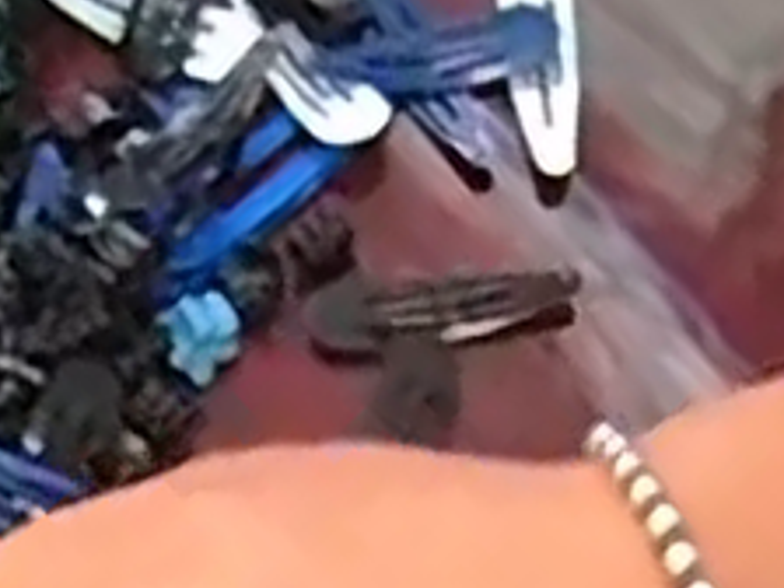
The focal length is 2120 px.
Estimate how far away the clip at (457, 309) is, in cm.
37.0
